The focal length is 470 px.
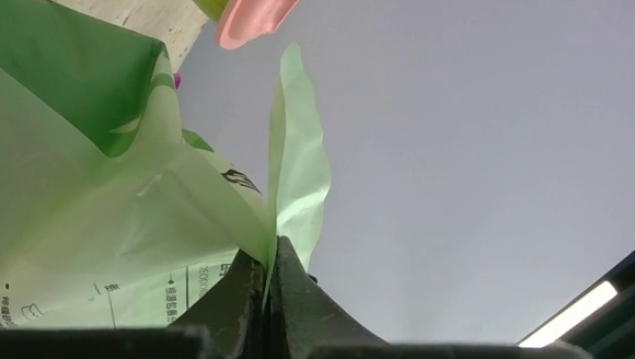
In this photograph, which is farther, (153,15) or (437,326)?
(437,326)

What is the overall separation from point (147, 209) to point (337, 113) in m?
0.81

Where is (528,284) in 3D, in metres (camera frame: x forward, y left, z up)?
(1.067, -0.451, -0.226)

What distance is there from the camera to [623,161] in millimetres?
940

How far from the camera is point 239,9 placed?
0.42m

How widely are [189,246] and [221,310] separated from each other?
5.6 centimetres

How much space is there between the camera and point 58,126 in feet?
0.48

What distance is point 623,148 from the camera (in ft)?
3.05

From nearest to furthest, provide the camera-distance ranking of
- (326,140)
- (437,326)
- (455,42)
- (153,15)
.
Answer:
(153,15), (455,42), (326,140), (437,326)

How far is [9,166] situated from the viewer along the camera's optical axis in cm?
14.5

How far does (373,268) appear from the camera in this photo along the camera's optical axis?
3.518ft

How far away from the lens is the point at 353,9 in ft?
2.79

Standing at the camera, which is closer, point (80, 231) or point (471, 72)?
point (80, 231)

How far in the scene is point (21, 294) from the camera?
0.14m

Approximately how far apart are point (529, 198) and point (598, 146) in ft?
0.50

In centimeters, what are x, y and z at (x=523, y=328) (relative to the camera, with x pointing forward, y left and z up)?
(111.8, -46.3, -33.9)

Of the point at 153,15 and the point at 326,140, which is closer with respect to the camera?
the point at 153,15

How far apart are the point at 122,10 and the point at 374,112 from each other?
58.9 cm

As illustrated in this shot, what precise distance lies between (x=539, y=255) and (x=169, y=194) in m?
1.04

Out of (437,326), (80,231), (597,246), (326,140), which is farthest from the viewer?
(437,326)

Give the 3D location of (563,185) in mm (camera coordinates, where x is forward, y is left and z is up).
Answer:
(966, -472, -12)

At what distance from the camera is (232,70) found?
0.90m

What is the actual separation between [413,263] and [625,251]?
0.42 meters
